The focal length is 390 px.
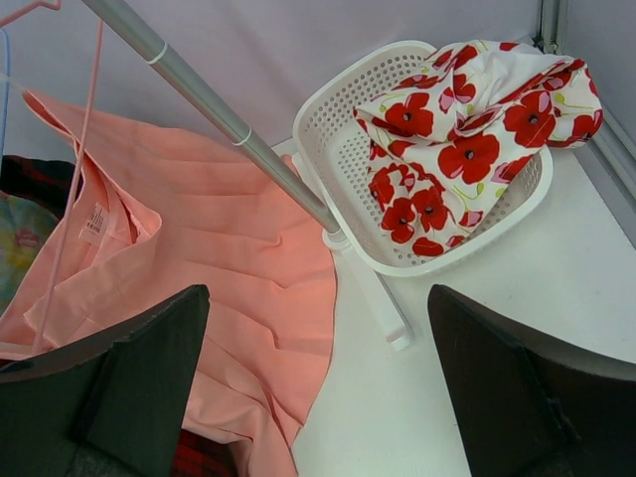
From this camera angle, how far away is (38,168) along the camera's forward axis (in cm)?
44.0

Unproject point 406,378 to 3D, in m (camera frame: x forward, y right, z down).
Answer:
(0.466, 0.102, 0.162)

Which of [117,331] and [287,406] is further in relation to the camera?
[287,406]

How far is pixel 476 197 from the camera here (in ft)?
1.43

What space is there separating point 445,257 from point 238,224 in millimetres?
327

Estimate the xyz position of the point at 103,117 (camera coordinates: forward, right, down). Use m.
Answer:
(0.454, -0.257, -0.147)

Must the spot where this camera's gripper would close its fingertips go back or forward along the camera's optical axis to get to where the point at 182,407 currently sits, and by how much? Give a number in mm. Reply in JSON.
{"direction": "back", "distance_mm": 28}

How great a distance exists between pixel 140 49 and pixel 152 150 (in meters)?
0.24

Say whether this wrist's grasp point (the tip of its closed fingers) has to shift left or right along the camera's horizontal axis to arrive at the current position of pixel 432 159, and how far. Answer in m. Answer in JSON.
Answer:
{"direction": "right", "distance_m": 0.128}

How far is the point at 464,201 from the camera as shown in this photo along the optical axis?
0.44 metres

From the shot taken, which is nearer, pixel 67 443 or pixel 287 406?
pixel 67 443

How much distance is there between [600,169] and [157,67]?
0.52 m

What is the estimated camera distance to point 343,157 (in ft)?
2.10

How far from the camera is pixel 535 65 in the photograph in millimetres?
411

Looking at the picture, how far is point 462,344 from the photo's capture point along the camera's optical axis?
115 mm

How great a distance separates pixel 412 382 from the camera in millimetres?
461

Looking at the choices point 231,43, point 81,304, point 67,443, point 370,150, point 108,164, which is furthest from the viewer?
point 370,150

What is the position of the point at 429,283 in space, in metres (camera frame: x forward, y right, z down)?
(0.500, 0.138, 0.053)

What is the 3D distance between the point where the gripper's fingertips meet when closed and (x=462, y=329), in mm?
56

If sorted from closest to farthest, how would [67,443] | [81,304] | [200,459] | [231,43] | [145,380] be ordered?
[67,443], [145,380], [81,304], [200,459], [231,43]

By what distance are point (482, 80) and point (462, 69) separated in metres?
0.03

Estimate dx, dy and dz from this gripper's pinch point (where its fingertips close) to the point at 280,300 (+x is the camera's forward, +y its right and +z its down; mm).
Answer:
(435, -60, 67)

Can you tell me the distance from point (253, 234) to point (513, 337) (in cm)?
55.1

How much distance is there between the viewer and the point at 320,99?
0.61 m

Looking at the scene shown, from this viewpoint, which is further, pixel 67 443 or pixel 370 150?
pixel 370 150

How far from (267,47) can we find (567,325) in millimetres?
527

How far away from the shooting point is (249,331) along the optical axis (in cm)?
53.9
